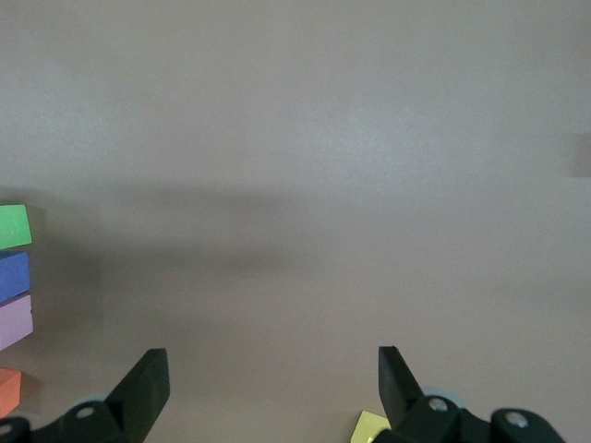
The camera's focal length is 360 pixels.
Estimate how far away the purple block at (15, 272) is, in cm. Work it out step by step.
Actual size ≈ 6.5 cm
Edge pixels: (15, 251), (15, 295)
Size in pixels = 295 − 251 = 44 px
Depth = focal length × actual size / size in pixels = 360 × 6.5 / 44 = 53.2 cm
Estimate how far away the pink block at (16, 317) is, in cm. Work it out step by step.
Actual size ≈ 6.6 cm
Edge pixels: (16, 296), (16, 341)
Size in pixels = 341 − 296 = 45 px
Depth = focal length × actual size / size in pixels = 360 × 6.6 / 45 = 52.8 cm
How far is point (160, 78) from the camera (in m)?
0.493
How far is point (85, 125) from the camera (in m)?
0.505
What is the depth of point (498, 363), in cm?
54.1
